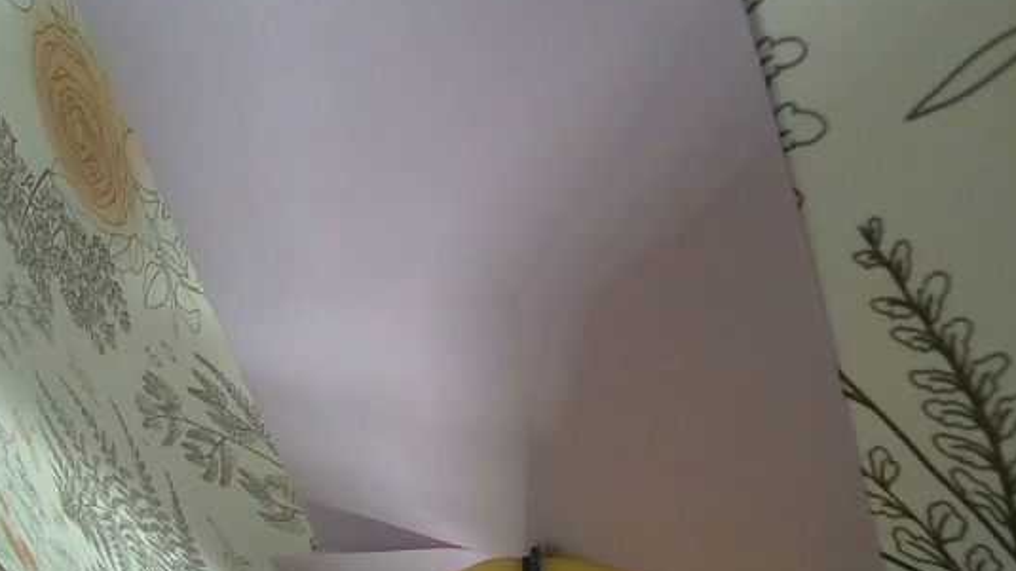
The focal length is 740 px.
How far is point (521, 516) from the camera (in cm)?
9.2
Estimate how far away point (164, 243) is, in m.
0.136
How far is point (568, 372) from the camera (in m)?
0.078
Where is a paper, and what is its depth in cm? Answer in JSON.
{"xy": [443, 95], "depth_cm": 7.5}
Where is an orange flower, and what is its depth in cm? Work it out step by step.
Pixel: (86, 124)
Endpoints: (42, 28), (129, 226)
Apparent size = √((129 - 42)² + (226 - 28)²) = 216 px
Actual size ≈ 4.0 cm
Distance from the camera = focal length · actual size / apparent size = 740 · 4.0 / 216 = 13.7 cm
